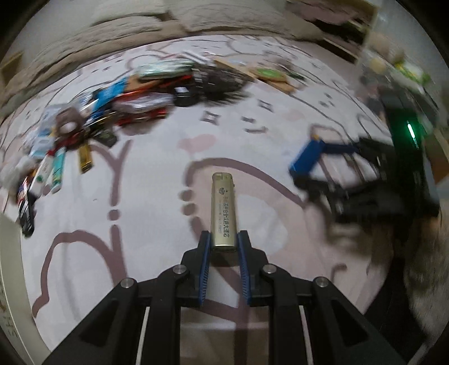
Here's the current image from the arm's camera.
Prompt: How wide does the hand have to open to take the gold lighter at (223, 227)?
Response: 1.8 centimetres.

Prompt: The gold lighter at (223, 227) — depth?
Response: 12.0 centimetres.

